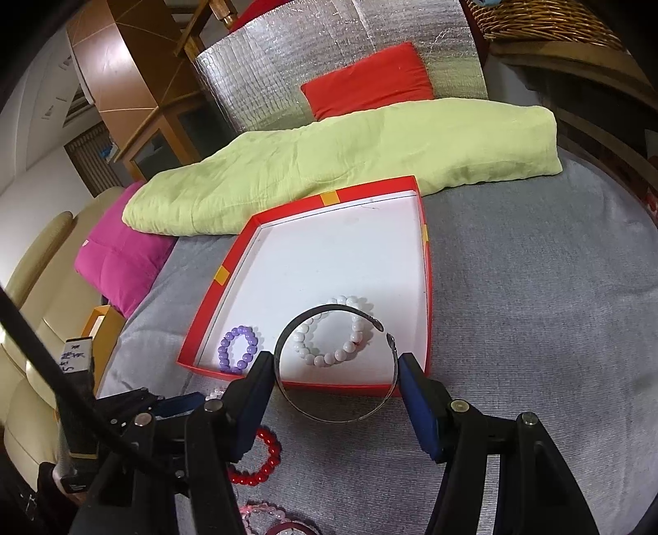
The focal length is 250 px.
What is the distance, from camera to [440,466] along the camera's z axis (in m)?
0.120

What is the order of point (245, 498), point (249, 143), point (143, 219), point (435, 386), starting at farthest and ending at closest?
point (249, 143)
point (143, 219)
point (245, 498)
point (435, 386)

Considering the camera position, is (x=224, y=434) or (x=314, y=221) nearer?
(x=224, y=434)

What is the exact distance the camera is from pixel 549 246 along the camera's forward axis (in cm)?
18.7

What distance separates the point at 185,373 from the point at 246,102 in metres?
0.966

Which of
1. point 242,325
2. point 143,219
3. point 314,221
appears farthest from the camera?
point 143,219

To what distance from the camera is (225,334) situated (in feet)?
0.860

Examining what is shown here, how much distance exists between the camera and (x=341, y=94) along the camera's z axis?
24.49 inches

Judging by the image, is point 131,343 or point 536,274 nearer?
point 536,274

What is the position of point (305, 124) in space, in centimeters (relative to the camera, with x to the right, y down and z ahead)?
(-10.3, -61.7, 78.9)

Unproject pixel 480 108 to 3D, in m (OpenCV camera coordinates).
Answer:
(0.215, -0.267, 0.252)

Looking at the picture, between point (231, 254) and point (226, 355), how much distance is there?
0.158 metres

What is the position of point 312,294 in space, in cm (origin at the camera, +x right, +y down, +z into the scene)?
(-2.2, 0.4, 25.9)

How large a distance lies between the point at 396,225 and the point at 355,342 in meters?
0.151

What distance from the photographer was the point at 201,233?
436 mm

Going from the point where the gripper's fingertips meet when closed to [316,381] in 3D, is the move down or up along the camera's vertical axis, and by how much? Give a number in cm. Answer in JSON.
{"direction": "down", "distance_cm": 3.6}

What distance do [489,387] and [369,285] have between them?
0.458ft

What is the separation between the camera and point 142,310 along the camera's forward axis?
0.416 m

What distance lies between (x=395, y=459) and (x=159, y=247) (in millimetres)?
634

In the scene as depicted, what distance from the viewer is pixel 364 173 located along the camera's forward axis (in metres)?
0.335

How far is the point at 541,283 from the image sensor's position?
0.170 metres

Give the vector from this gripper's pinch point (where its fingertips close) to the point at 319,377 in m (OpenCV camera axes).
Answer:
(-0.012, 0.033, 0.066)

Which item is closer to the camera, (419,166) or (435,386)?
(435,386)

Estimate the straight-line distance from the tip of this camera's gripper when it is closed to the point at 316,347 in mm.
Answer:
86

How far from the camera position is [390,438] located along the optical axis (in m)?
0.147

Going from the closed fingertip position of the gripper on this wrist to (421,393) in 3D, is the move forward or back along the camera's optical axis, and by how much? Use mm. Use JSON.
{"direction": "back", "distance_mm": 45}

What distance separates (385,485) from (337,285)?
18.5cm
